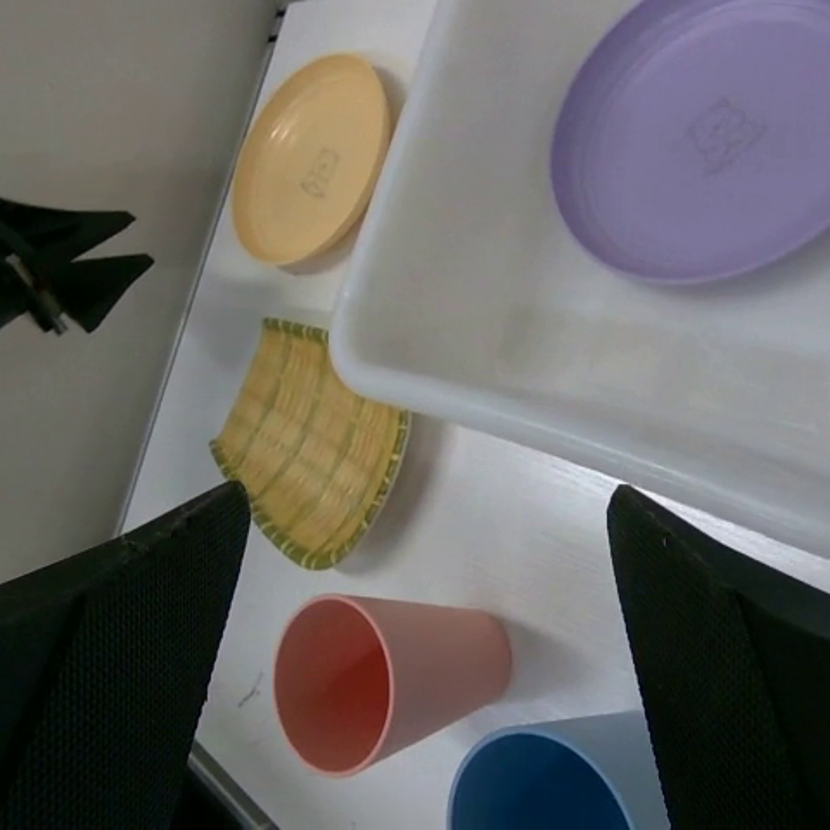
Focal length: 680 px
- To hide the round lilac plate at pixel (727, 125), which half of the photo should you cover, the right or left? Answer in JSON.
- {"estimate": "right"}
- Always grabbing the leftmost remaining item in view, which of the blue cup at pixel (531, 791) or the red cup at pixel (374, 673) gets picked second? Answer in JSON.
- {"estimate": "the blue cup"}
